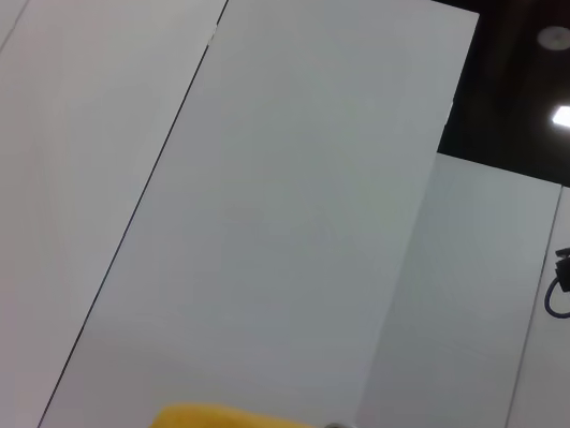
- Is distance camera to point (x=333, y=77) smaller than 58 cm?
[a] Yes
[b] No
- [b]
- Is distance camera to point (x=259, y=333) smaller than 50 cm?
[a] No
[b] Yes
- [a]
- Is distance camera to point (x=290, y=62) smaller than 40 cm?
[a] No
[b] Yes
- [a]
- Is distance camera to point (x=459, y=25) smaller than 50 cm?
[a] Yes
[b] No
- [b]
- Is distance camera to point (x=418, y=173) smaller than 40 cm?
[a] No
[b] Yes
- [a]
